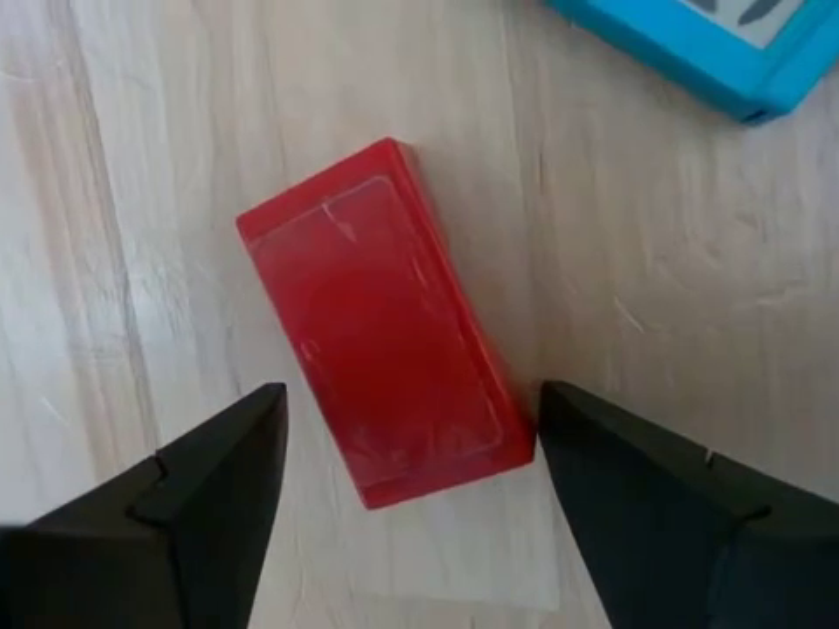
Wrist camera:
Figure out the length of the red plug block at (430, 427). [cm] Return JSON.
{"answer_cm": 5.8}

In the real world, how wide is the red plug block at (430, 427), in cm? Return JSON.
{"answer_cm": 3.2}

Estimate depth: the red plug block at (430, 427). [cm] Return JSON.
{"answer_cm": 9.7}

